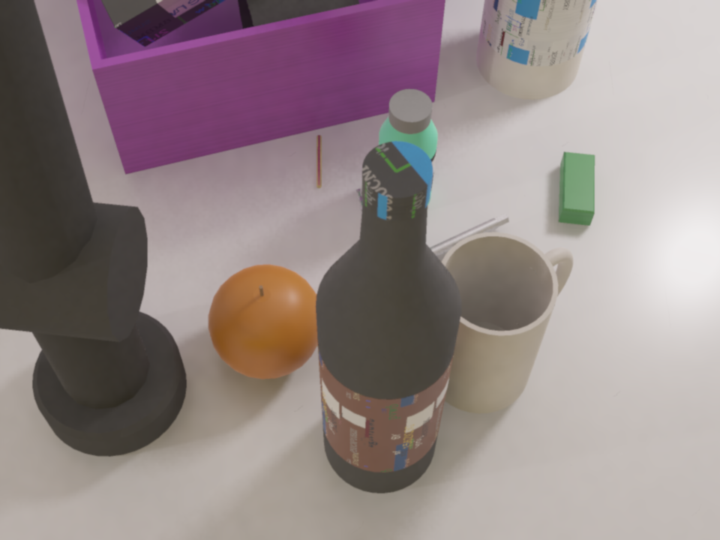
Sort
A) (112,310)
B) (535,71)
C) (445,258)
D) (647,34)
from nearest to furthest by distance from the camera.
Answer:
1. (112,310)
2. (445,258)
3. (535,71)
4. (647,34)

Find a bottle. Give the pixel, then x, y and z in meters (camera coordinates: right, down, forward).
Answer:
(386, 331), at (0.013, 0.030, 0.486)

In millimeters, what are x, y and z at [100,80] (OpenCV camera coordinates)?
(-182, -133, 702)

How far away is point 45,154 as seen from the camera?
0.458 metres

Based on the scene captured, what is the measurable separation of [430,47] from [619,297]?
0.240 metres

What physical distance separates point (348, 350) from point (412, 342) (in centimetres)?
3.3

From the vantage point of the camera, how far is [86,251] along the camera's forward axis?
51.7cm

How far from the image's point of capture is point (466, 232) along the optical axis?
748mm

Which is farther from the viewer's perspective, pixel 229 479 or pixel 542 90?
pixel 542 90

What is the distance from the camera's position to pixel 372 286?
473mm

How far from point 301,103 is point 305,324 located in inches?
8.30

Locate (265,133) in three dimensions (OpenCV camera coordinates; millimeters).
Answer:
(-76, -109, 804)

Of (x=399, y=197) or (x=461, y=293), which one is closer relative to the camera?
(x=399, y=197)

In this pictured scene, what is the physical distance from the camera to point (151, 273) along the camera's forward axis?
74.6 cm

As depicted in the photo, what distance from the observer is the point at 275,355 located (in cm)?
65.3

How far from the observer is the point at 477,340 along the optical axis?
23.71 inches

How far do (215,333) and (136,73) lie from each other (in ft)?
0.644

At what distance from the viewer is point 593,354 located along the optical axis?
714 millimetres
